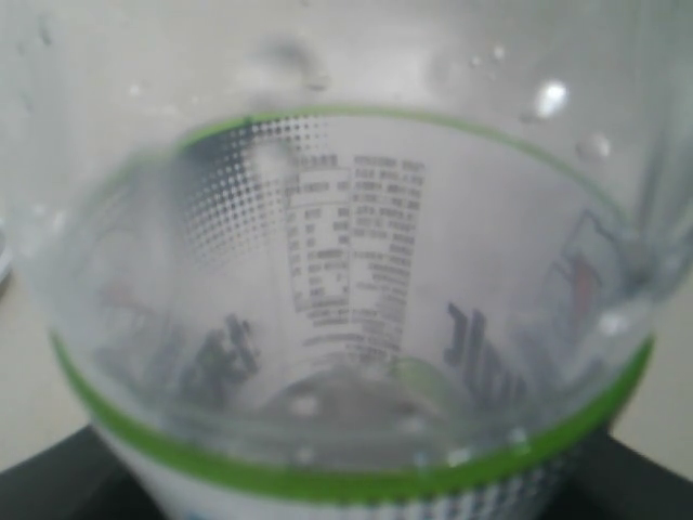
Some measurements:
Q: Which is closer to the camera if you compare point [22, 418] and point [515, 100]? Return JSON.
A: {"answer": "point [22, 418]"}
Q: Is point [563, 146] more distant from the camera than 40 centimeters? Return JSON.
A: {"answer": false}
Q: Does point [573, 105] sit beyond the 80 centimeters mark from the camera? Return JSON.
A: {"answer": false}
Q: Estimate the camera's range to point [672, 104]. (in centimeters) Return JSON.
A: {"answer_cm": 34.5}
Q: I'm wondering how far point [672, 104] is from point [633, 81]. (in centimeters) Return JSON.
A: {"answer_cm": 3.1}
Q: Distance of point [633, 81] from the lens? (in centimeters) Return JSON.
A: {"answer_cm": 36.2}
